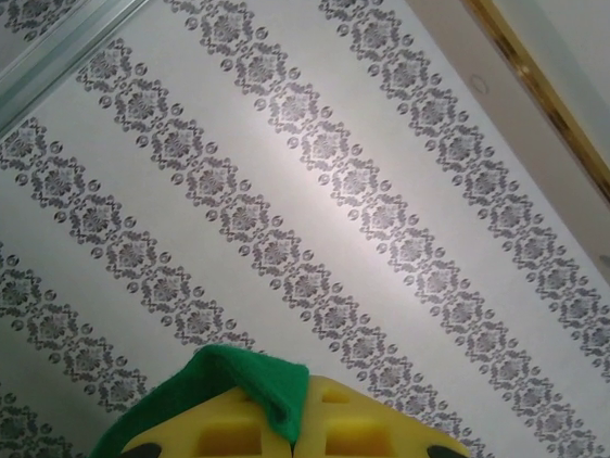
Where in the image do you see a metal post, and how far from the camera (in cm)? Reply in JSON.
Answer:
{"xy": [48, 66], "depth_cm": 45.7}

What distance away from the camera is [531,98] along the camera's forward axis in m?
0.561

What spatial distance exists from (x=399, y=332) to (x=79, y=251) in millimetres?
428

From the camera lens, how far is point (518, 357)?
618mm

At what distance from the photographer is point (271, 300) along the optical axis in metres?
0.554

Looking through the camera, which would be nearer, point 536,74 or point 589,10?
point 589,10

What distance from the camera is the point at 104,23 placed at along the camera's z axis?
1.527 feet

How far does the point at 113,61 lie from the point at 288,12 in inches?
8.35

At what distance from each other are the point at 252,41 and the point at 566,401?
2.209 feet

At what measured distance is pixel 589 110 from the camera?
1.793ft

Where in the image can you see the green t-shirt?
(245, 372)

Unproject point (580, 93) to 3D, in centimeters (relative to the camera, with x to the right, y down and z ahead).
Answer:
(34.1, -16.8, 54.3)

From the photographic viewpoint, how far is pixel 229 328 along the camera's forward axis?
549mm

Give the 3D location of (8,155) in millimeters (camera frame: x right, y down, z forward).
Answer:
(-346, -86, 484)

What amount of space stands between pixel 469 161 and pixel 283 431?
0.564m

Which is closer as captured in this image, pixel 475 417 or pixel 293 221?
pixel 293 221

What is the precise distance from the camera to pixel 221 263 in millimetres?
538

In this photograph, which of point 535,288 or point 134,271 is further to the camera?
point 535,288

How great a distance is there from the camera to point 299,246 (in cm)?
55.0
